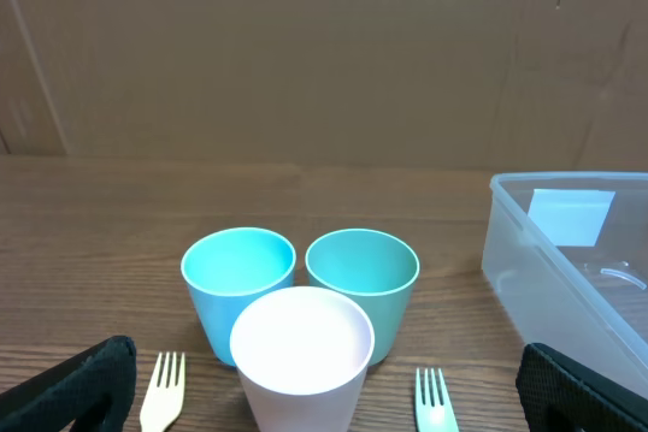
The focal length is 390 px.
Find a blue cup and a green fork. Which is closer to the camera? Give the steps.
Blue cup: pixel (239, 262), depth ≈ 30.2 cm
Green fork: pixel (434, 413), depth ≈ 25.7 cm
Comparison: 25.7 < 30.2
Answer: green fork
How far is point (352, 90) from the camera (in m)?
0.555
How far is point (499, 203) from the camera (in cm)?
33.7
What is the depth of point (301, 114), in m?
0.575
